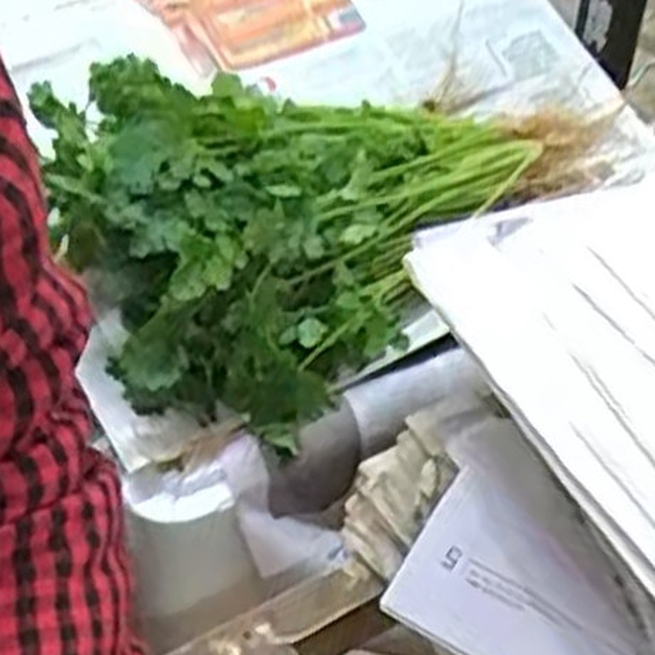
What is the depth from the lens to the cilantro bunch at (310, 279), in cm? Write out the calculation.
Edge pixels: (26, 100), (586, 173)
Physical size parallel to the image plane ≈ 31.3 cm
Size in pixels = √((586 - 26)² + (173 - 100)²) = 565 px
Focal length ≈ 1120 px
Distance = focal length · physical size / size in pixels = 1120 · 31.3 / 565 = 62.0 cm
